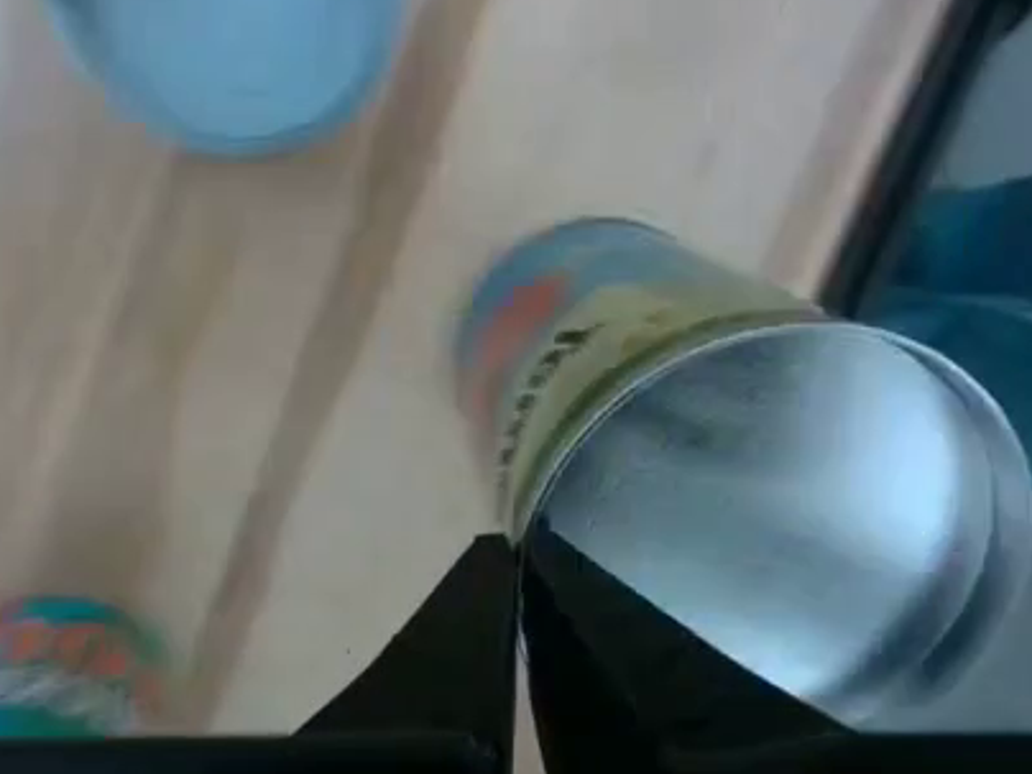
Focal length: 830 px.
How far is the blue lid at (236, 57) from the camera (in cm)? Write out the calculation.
Real span ≈ 5.7 cm
Endpoints: (80, 57), (389, 57)
Apparent span = 389 - 80 = 309 px
Depth = focal length × real span / apparent span = 830 × 5.7 / 309 = 15.3 cm
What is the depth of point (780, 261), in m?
0.25
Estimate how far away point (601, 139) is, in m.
0.23
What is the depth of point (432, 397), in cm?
23.6
